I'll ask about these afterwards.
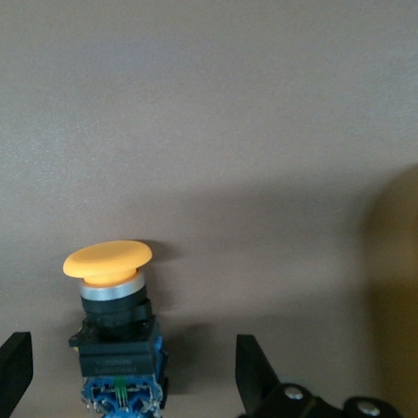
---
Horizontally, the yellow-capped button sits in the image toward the left.
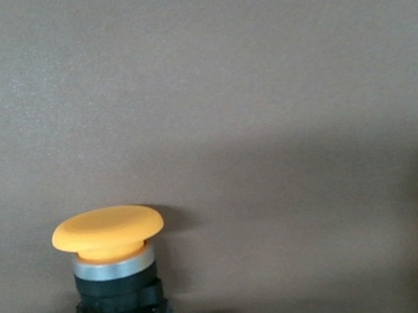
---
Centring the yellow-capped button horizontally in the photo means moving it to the right.
